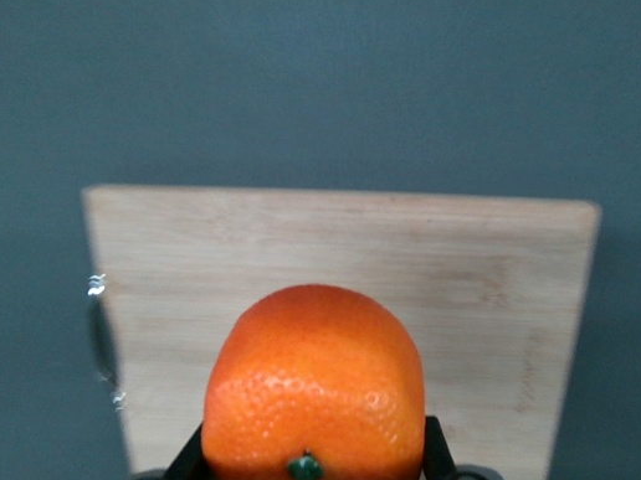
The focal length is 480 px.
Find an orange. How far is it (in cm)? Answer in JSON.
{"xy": [314, 406], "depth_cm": 12.2}
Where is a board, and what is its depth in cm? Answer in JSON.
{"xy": [498, 287], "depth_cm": 31.7}
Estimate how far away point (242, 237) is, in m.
0.32
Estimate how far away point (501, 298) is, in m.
0.32
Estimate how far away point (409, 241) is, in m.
0.31
